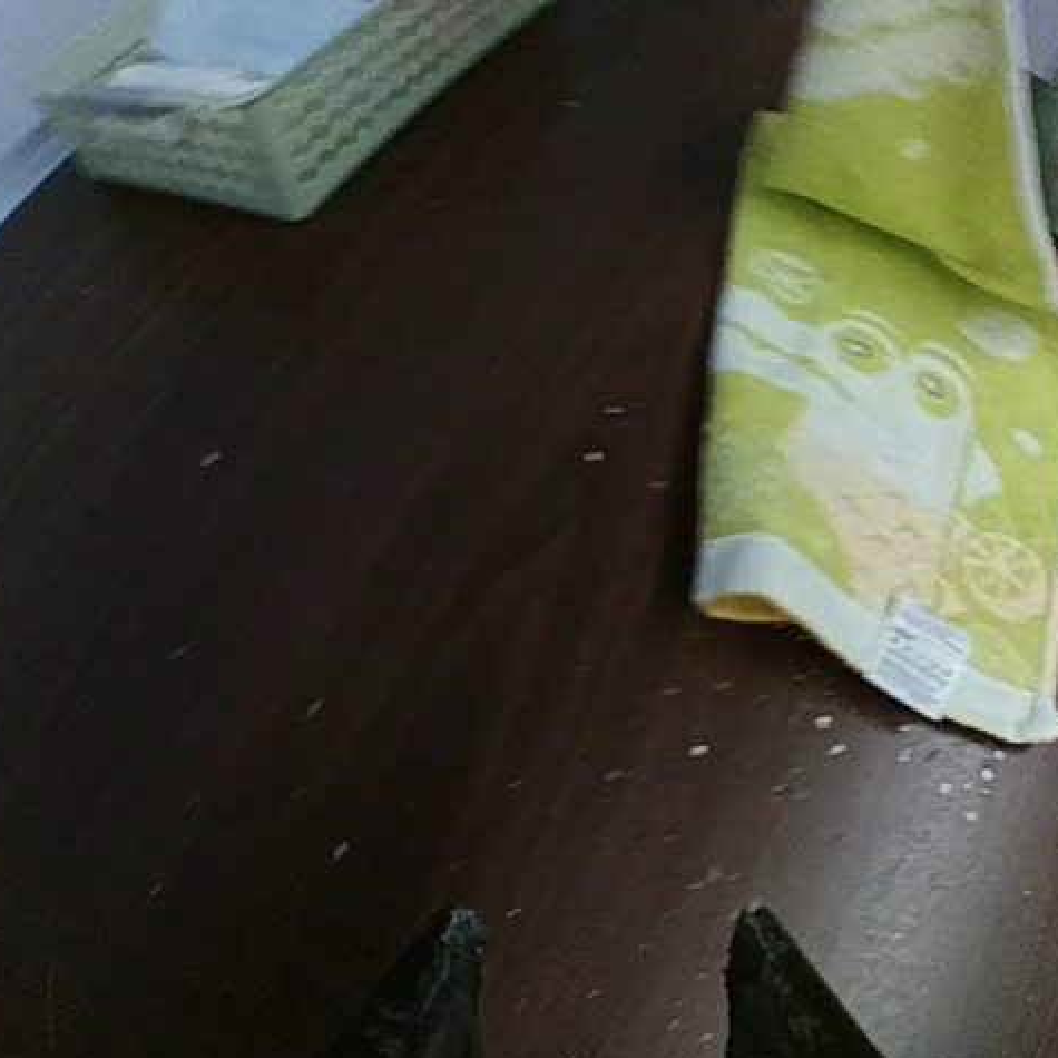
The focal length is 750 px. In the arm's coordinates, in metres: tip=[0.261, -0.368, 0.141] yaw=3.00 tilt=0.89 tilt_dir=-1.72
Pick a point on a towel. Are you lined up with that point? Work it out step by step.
Towel: at (903, 355)
Going straight down, the gripper lands at: (598, 924)
Offset right in the picture: about 0.123 m
Offset up in the picture: about 0.206 m
Picture right, in the arm's axes = (cos(yaw), sin(yaw)) = (cos(3.00), sin(3.00)) = (-0.990, 0.141)
Picture up, in the arm's axes = (-sin(yaw), cos(yaw)) = (-0.141, -0.990)
Move = offset right * picture right + offset up * picture up = 0.123 * (-0.990, 0.141) + 0.206 * (-0.141, -0.990) = (-0.151, -0.187) m
Target = tip + move = (0.261, -0.368) + (-0.151, -0.187) = (0.110, -0.555) m
Length of the move = sqrt((-0.151)^2 + (-0.187)^2) = 0.240 m
Lined up (within 0.02 m)? 0.240 >= 0.02, so no
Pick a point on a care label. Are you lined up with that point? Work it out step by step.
Care label: at (923, 651)
Going straight down, the gripper lands at: (598, 924)
Offset right in the picture: about 0.103 m
Offset up in the picture: about 0.079 m
Picture right, in the arm's axes = (cos(yaw), sin(yaw)) = (cos(3.00), sin(3.00)) = (-0.990, 0.141)
Picture up, in the arm's axes = (-sin(yaw), cos(yaw)) = (-0.141, -0.990)
Move = offset right * picture right + offset up * picture up = 0.103 * (-0.990, 0.141) + 0.079 * (-0.141, -0.990) = (-0.113, -0.064) m
Target = tip + move = (0.261, -0.368) + (-0.113, -0.064) = (0.148, -0.432) m
Length of the move = sqrt((-0.113)^2 + (-0.064)^2) = 0.130 m
Lined up (within 0.02 m)? 0.130 >= 0.02, so no
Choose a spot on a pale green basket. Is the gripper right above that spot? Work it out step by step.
Pale green basket: at (275, 154)
Going straight down, the gripper lands at: (598, 924)
Offset right in the picture: about -0.144 m
Offset up in the picture: about 0.287 m
Picture right, in the arm's axes = (cos(yaw), sin(yaw)) = (cos(3.00), sin(3.00)) = (-0.990, 0.141)
Picture up, in the arm's axes = (-sin(yaw), cos(yaw)) = (-0.141, -0.990)
Move = offset right * picture right + offset up * picture up = -0.144 * (-0.990, 0.141) + 0.287 * (-0.141, -0.990) = (0.102, -0.304) m
Target = tip + move = (0.261, -0.368) + (0.102, -0.304) = (0.363, -0.672) m
Length of the move = sqrt(0.102^2 + (-0.304)^2) = 0.321 m
Lined up (within 0.02 m)? 0.321 >= 0.02, so no
